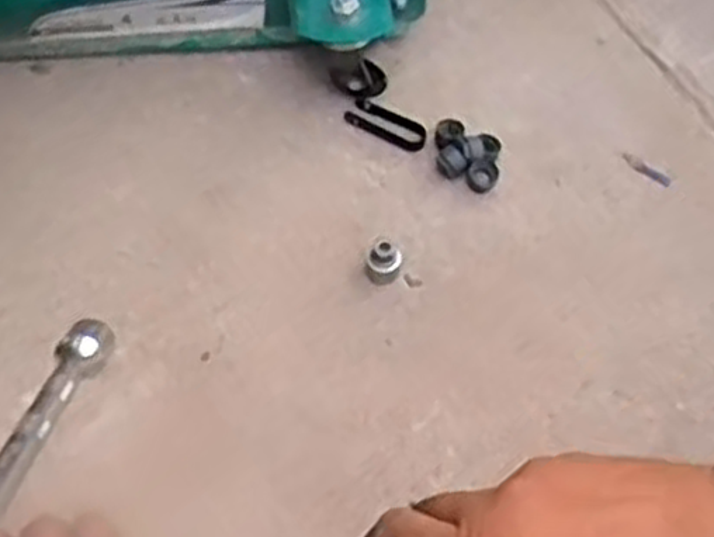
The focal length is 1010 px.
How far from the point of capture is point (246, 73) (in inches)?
36.99

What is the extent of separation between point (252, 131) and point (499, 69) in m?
0.246

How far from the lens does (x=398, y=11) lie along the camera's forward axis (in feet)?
3.071

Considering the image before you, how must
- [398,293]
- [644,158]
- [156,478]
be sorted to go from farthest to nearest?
[644,158] → [398,293] → [156,478]

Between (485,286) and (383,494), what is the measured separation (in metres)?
0.193

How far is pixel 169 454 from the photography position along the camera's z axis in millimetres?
746

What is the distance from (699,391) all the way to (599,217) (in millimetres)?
171

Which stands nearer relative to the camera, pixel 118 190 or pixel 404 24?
pixel 118 190

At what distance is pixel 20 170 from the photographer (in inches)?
34.41

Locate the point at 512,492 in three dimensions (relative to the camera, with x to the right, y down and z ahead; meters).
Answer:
(0.051, 0.073, 0.333)

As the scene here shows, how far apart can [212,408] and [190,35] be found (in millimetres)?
378

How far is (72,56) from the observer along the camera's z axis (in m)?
0.953

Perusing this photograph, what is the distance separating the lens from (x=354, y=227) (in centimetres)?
85.7

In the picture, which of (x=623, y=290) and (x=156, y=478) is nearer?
(x=156, y=478)

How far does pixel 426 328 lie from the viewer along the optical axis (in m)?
0.809

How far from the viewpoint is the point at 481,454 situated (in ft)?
2.493

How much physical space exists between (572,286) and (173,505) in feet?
1.177

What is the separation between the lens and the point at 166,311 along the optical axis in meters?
0.812

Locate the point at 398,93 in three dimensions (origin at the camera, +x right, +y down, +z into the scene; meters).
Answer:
(0.038, -0.161, 0.920)

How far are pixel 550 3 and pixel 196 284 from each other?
475 millimetres

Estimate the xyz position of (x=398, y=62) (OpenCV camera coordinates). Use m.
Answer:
(0.039, -0.191, 0.929)

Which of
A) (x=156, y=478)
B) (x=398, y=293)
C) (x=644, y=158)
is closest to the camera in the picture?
(x=156, y=478)

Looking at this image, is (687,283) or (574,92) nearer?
(687,283)
